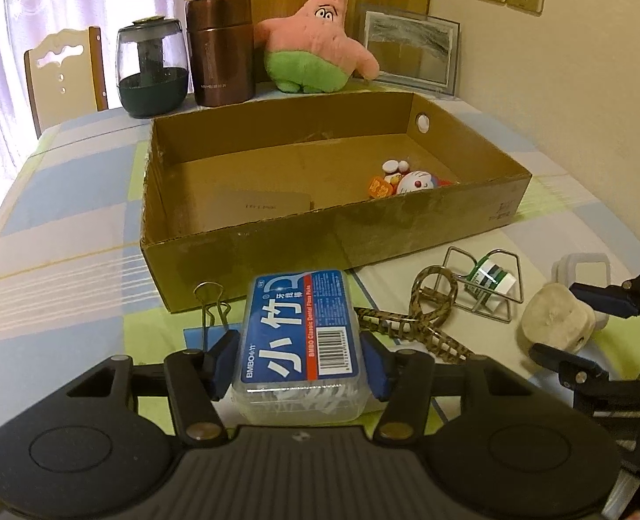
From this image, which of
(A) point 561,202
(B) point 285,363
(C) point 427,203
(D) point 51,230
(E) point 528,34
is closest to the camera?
(B) point 285,363

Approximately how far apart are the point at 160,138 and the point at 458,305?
0.335 metres

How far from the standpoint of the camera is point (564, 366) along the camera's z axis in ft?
0.469

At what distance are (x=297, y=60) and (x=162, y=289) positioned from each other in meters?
0.460

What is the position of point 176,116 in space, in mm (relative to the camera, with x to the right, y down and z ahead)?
(-154, -156, 308)

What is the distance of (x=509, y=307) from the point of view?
23.4cm

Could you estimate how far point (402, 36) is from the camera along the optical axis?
554 mm

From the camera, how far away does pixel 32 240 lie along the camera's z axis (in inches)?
9.52

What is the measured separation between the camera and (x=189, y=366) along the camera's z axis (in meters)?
0.087

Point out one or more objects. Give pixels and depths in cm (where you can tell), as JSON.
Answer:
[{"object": "blue label", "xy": [302, 330], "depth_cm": 14.1}, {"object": "green-white roll", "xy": [488, 281], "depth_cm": 22.2}, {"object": "leopard-print hair clip", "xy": [428, 312]}, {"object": "plug", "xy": [552, 321], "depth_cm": 17.6}, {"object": "flat card", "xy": [260, 204], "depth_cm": 29.4}, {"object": "binder clip", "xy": [210, 303], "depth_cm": 21.8}]

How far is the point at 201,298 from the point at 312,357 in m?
0.112

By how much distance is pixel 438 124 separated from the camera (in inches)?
14.85

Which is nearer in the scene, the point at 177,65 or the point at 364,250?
the point at 364,250

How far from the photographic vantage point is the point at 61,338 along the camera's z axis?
18.1cm

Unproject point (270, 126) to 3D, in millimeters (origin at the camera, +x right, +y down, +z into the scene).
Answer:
(-56, -158, 362)

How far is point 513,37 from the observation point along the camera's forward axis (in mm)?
436

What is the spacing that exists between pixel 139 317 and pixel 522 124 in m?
0.668

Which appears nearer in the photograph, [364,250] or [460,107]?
[364,250]
